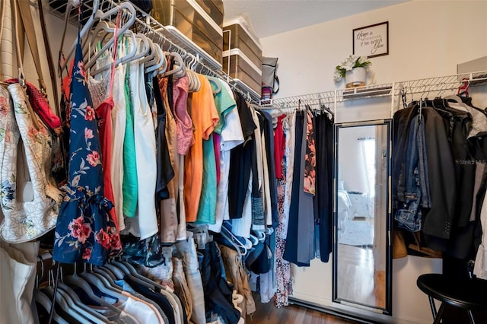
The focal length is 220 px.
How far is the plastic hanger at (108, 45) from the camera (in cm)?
70.2
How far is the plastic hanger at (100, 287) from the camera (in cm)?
81.7
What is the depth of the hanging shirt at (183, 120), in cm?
90.6
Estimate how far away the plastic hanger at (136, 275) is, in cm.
91.3
